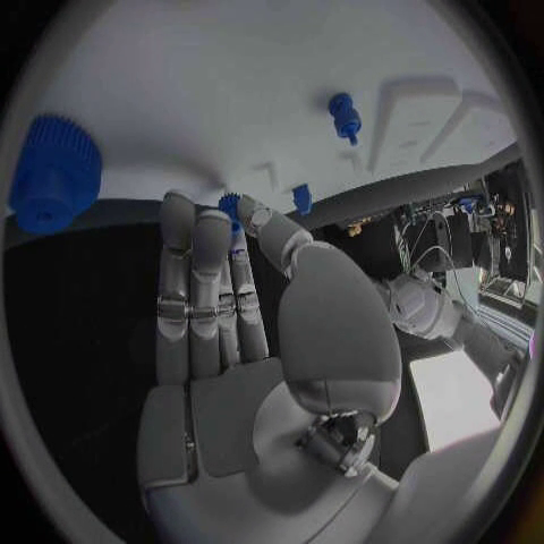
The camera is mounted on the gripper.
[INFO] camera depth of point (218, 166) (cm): 9
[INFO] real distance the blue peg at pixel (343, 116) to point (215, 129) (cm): 6
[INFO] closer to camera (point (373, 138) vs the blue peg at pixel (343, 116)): blue peg at pixel (343, 116)
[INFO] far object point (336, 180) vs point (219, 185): point (336, 180)
